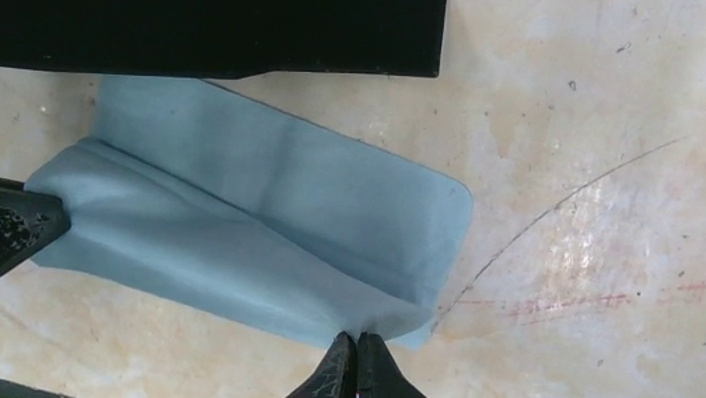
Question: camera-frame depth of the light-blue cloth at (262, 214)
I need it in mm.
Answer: 184 mm

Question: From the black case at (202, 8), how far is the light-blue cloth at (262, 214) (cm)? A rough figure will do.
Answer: 7 cm

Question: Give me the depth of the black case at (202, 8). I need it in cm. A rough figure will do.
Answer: 15 cm

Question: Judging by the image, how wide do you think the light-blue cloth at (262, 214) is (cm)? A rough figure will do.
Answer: 7 cm

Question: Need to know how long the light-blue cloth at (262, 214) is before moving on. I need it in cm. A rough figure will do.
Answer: 14 cm

